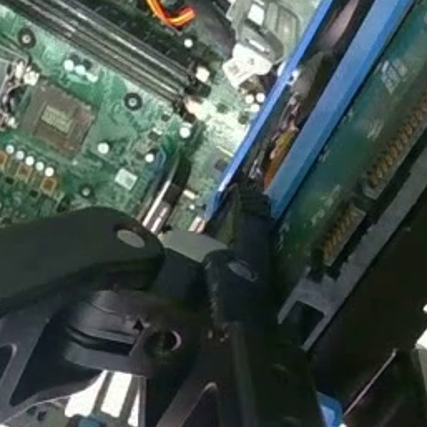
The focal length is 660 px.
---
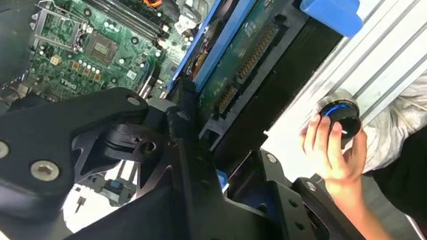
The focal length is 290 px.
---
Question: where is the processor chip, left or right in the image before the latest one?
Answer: Left.

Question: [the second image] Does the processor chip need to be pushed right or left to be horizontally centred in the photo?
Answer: Right.

